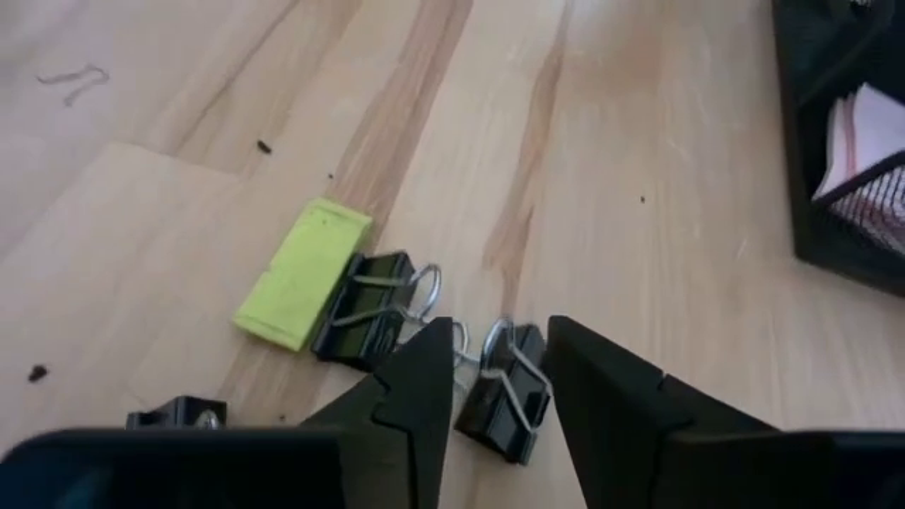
Q1. How far is the binder clip at (504, 393) from the end of the gripper fingers (inches)? Reply in plain English.
A1. 1.1 inches, roughly.

